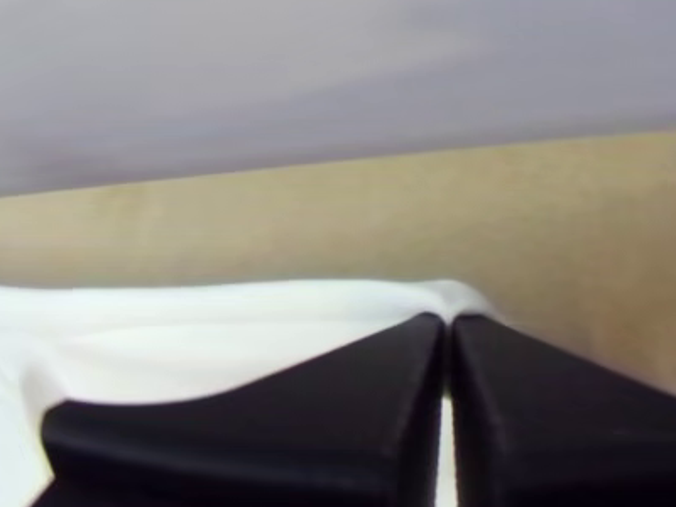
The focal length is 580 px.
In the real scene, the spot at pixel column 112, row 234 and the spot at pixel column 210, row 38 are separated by 0.116 meters, point to point.
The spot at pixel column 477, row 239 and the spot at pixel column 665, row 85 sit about 0.140 meters from each other.
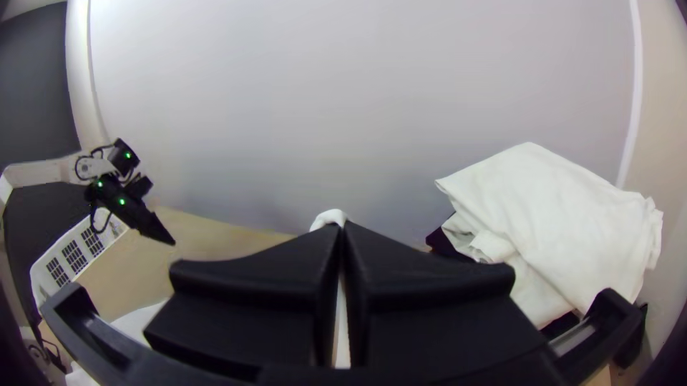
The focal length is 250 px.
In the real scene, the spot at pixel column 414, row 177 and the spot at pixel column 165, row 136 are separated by 0.710 meters, point to point.
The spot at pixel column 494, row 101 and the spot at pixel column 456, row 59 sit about 0.107 meters from each other.
